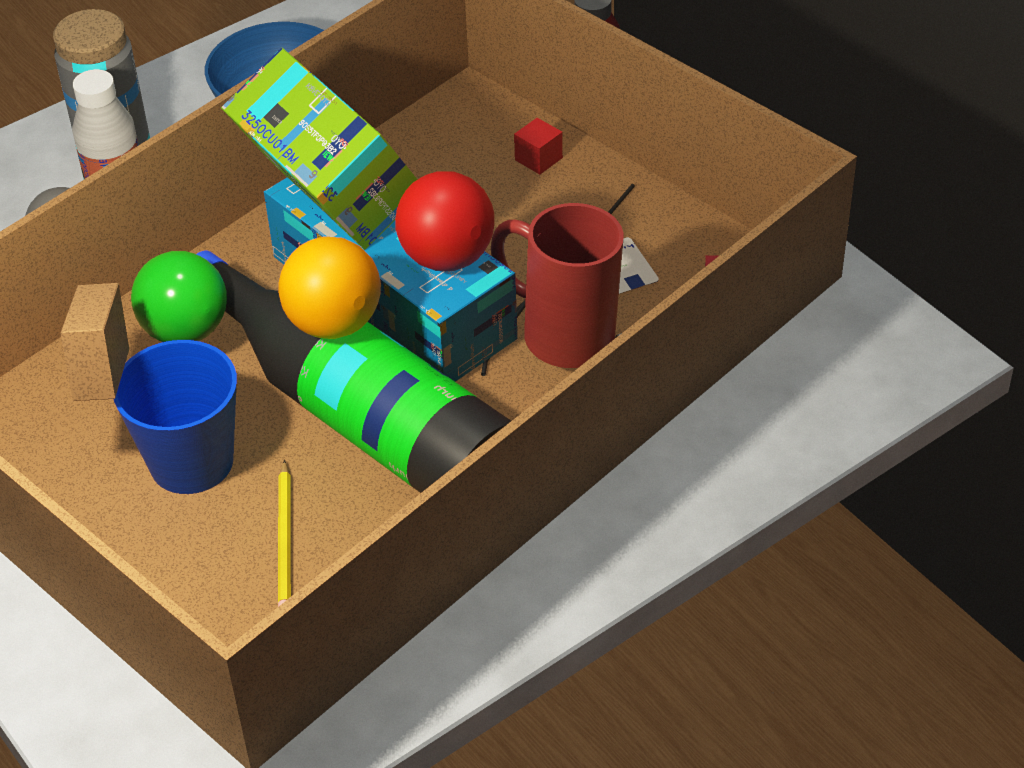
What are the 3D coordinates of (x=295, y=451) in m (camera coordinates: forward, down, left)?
(1.433, 0.048, 0.154)

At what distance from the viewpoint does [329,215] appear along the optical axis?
1.468 metres

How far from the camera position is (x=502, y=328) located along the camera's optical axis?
147.5 centimetres

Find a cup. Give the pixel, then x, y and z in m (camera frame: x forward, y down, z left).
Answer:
(178,399), at (1.425, 0.011, 0.235)

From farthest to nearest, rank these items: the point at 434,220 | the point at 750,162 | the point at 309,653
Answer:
the point at 750,162
the point at 434,220
the point at 309,653

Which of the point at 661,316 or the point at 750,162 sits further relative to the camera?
the point at 750,162

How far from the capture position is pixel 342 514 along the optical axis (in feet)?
4.565

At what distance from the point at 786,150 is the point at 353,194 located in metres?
0.326

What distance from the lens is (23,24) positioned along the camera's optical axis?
112.03 inches

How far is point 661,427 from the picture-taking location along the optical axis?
1441 millimetres

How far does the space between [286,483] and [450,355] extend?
0.150 metres

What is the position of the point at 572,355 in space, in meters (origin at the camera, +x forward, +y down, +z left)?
(1.453, -0.021, -0.044)

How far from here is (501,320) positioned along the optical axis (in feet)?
4.819

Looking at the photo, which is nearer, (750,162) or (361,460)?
(361,460)

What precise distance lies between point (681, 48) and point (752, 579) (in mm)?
560

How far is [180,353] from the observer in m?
1.402

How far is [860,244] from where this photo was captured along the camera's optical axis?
194.6 cm

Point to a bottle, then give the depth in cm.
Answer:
(364,387), 137.7 cm

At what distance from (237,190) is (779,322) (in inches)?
17.18
